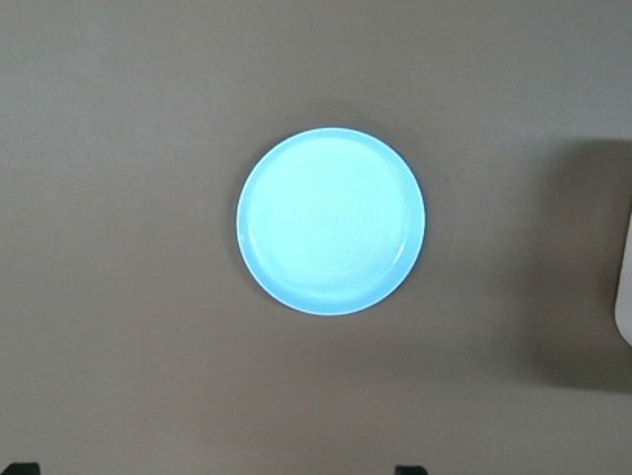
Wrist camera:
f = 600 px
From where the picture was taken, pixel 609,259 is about 25.2 inches away.
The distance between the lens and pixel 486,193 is 24.7 inches.
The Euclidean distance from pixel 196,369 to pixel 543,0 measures 19.9 inches.
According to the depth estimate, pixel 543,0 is 24.1 inches from the camera.
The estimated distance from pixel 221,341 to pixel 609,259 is 16.1 inches.
